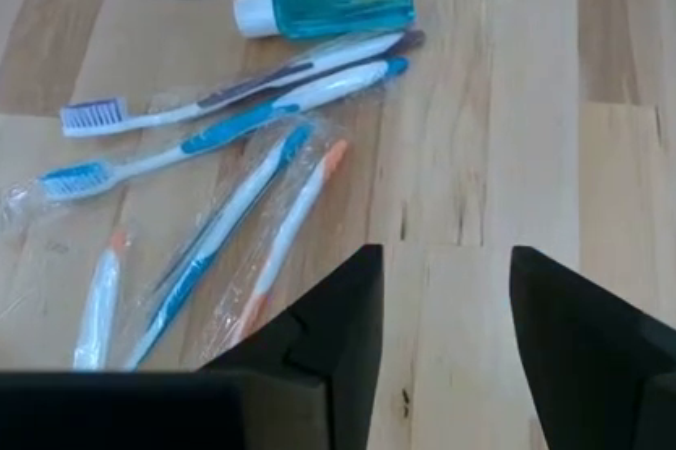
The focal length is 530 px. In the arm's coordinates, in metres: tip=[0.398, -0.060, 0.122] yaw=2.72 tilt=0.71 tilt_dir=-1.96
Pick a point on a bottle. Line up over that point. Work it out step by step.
Bottle: at (341, 2)
Spot straight below the gripper: (427, 320)
Gap right in the image ≈ -0.042 m
Gap up in the image ≈ 0.155 m
Image right, in the arm's axes = (cos(yaw), sin(yaw)) = (cos(2.72), sin(2.72)) = (-0.912, 0.409)
Image up, in the arm's axes = (-sin(yaw), cos(yaw)) = (-0.409, -0.912)
Move = gap right × image right + gap up × image up = -0.042 × (-0.912, 0.409) + 0.155 × (-0.409, -0.912) = (-0.025, -0.159) m
Goal = tip + move = (0.398, -0.060) + (-0.025, -0.159) = (0.373, -0.219) m
Length of the move = √((-0.025)² + (-0.159)²) = 0.161 m
Already lined up (within 0.02 m)? 0.161 ≥ 0.02, so no
